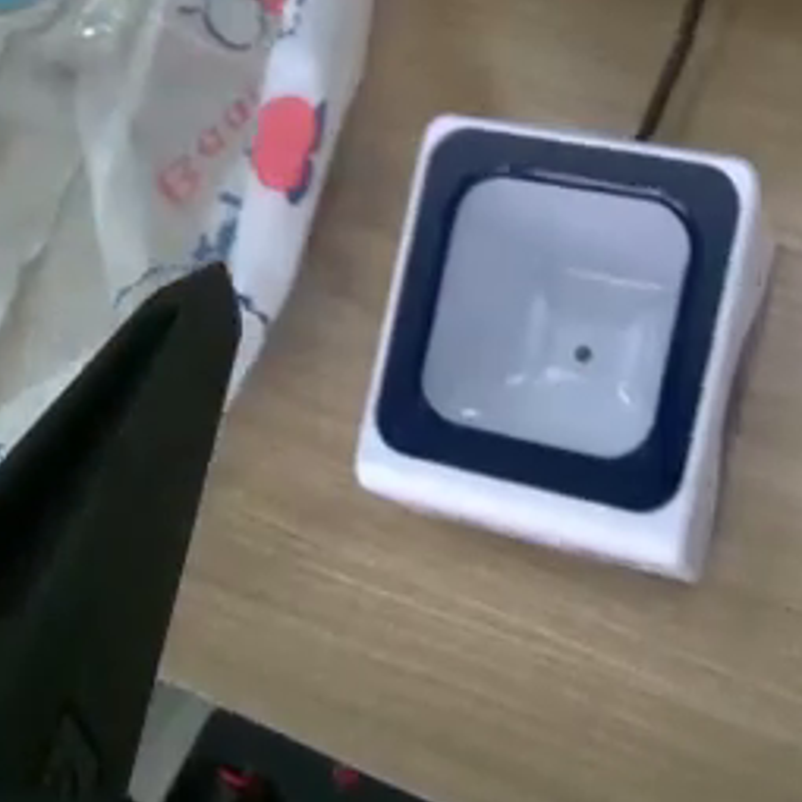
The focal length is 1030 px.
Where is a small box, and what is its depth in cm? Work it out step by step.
Position in the image: (583, 243)
Opposite edges: (522, 540), (611, 138)
Span in pixels = √((611 − 522)² + (540 − 138)²) = 412 px
Real span ≈ 10.7 cm
Distance = focal length × real span / span in pixels = 1030 × 10.7 / 412 = 26.8 cm
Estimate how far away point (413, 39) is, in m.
0.369
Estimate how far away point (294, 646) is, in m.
0.331
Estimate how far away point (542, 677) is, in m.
0.312
